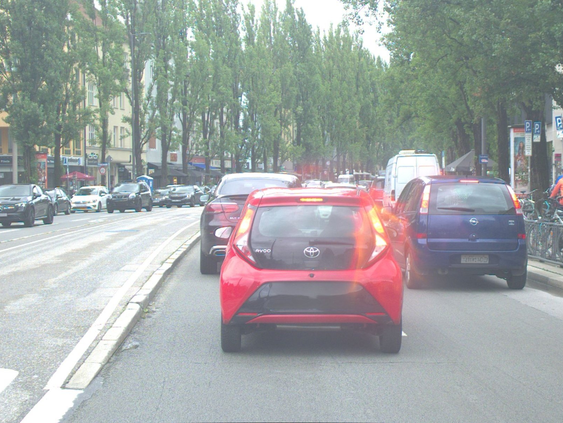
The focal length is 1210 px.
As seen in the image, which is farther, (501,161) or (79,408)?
(501,161)

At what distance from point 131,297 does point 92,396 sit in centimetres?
607

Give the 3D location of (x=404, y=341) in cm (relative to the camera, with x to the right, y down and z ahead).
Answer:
(106, 111, 1041)

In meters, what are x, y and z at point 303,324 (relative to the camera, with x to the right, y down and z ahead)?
(0.19, 0.96, 10.28)

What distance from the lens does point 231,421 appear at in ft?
25.4

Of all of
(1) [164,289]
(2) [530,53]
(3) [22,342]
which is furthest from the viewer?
(2) [530,53]

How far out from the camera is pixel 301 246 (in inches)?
407

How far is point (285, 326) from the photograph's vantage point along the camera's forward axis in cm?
1030

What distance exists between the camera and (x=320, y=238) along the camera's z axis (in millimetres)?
10384

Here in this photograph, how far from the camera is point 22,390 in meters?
8.80

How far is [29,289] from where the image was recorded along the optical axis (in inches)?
622

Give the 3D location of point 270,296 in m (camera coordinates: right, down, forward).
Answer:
(-0.10, 0.72, 10.32)

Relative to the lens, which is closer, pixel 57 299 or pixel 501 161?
pixel 57 299

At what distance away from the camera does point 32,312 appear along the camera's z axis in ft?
44.1

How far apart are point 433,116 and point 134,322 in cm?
5974

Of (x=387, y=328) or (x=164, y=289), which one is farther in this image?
(x=164, y=289)

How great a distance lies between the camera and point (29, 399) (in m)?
8.40

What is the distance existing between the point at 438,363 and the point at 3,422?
4064mm

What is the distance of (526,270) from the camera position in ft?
53.4

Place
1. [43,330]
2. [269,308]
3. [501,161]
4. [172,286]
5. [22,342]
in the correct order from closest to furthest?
[269,308], [22,342], [43,330], [172,286], [501,161]

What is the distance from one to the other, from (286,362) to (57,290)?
240 inches

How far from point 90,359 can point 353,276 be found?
2.32 m

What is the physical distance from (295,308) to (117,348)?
1.74 meters
